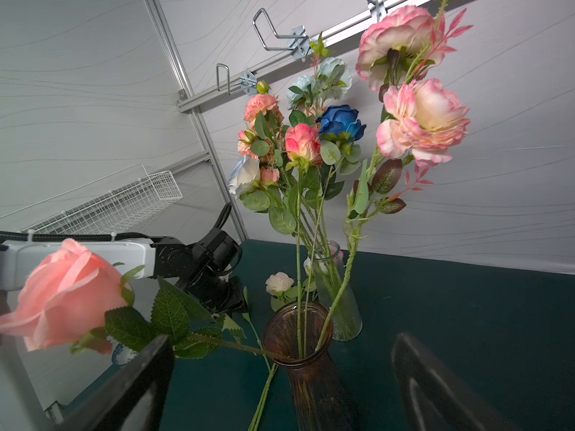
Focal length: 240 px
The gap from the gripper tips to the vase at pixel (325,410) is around 13.4 inches.
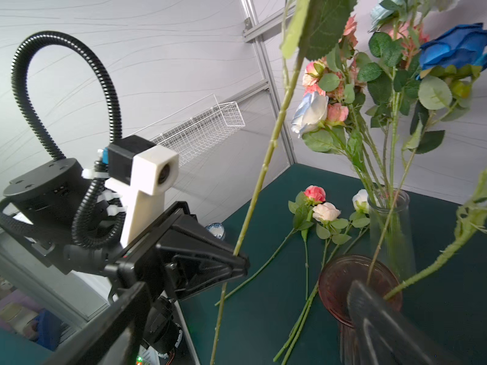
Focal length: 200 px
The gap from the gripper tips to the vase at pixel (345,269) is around 10.7 inches.
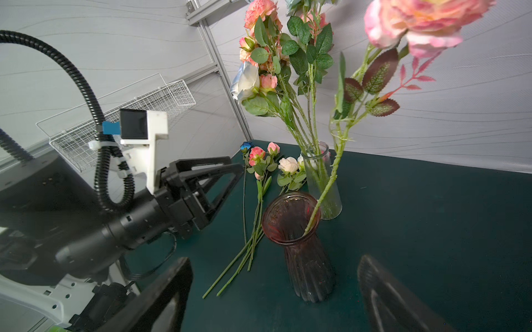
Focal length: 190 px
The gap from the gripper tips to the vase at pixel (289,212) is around 9.9 inches.
